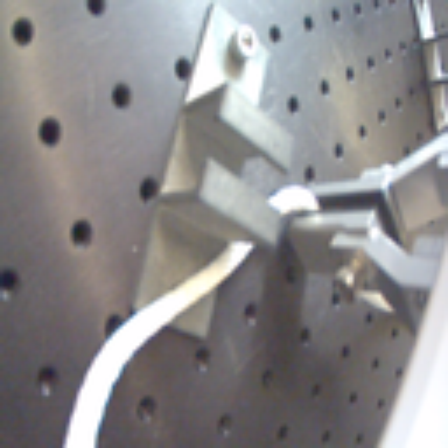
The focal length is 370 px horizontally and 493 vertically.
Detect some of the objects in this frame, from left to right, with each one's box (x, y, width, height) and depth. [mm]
- gray metal bracket: [136, 7, 158, 329], 95 mm
- silver screw: [231, 24, 28, 39], 130 mm

